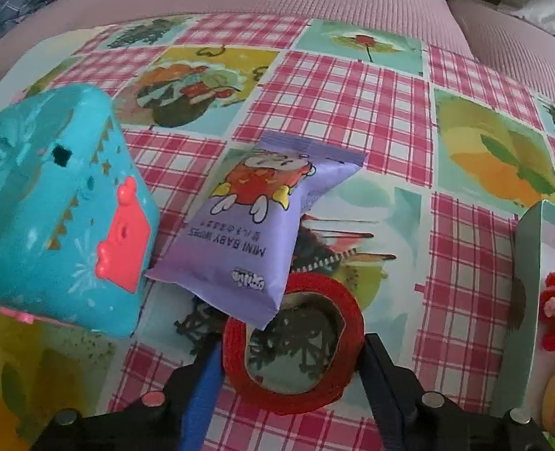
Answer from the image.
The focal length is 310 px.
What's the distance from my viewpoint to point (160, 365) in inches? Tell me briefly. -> 4.7 inches or so.
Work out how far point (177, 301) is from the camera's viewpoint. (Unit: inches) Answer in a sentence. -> It's roughly 5.3 inches from the lens.
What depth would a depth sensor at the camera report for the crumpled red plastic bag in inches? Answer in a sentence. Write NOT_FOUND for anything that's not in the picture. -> NOT_FOUND
